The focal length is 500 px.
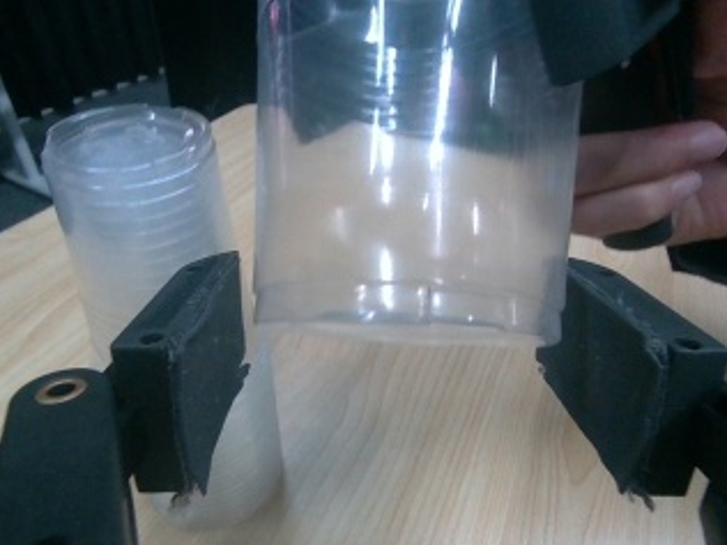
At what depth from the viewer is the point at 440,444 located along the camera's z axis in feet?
0.92

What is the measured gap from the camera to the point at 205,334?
0.08 m

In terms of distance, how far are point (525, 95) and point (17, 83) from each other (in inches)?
94.68

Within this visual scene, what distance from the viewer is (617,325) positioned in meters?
0.08

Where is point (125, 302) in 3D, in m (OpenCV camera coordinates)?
(-0.076, 0.010, 0.157)

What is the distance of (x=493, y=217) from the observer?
9.1 cm

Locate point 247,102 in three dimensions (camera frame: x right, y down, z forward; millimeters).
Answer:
(-346, -505, 1471)

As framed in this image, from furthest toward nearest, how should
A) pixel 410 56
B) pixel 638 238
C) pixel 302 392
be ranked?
pixel 302 392
pixel 638 238
pixel 410 56

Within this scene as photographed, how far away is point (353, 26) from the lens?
3.36 inches

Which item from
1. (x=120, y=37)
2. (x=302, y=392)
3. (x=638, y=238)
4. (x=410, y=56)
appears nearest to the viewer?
(x=410, y=56)

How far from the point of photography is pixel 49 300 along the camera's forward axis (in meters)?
0.36

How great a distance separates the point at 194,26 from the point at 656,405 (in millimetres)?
1548

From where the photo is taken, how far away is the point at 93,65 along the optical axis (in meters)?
2.17

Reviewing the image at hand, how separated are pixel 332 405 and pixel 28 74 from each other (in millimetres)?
2282

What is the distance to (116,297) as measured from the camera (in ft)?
0.51

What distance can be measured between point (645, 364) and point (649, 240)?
0.12 meters

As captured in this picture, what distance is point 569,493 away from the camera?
26.0 centimetres

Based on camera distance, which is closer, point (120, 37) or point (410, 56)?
point (410, 56)

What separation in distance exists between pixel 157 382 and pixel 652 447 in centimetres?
7.5

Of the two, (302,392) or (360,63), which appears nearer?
(360,63)

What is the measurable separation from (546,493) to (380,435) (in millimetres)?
90

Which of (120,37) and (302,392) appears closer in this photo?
(302,392)

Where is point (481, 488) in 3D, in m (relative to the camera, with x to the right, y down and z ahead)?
(0.061, 0.112, 0.260)
